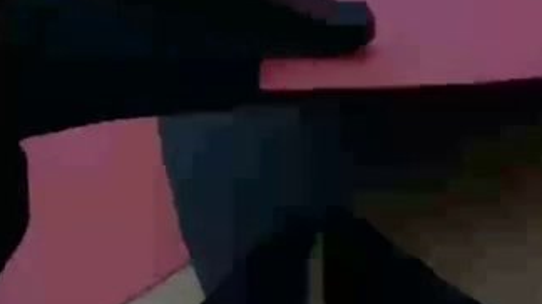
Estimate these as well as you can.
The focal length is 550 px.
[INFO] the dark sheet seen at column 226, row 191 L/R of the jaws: Left
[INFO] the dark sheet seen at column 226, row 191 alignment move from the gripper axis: Left 2.3 centimeters, down 3.2 centimeters
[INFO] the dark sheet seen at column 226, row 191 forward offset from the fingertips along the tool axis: 7.9 centimeters
